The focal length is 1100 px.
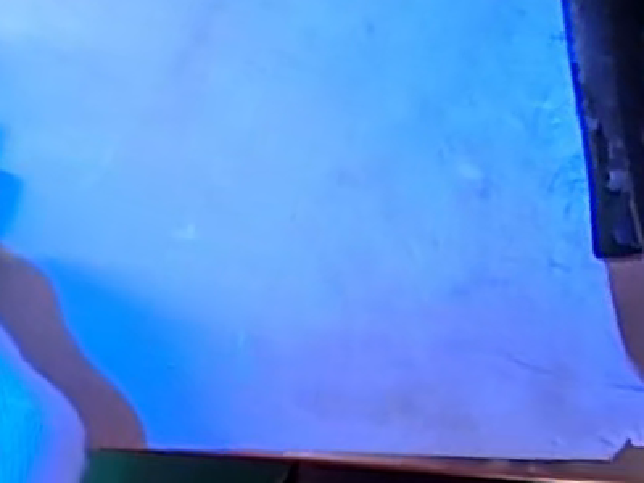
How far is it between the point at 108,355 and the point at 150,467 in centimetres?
75.4

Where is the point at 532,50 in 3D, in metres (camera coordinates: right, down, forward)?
(0.067, -0.061, 0.344)

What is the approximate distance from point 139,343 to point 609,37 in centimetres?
17.4

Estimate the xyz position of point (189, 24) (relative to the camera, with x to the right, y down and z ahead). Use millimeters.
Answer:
(-41, -69, 356)

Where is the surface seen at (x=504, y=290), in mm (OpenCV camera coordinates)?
(58, 15, 338)

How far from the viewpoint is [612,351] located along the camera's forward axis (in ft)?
1.081

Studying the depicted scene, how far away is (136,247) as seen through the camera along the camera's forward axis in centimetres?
35.6

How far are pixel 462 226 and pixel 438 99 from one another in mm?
42

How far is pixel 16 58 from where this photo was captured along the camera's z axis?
0.364 meters

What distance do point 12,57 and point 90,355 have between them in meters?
0.099

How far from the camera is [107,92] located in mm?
359

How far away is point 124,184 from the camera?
357mm

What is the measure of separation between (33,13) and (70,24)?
1.3 centimetres

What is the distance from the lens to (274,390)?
0.345m

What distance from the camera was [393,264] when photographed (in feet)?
1.120

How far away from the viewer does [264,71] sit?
35.2 cm

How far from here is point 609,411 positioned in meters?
0.332

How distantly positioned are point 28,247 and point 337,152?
10.2cm
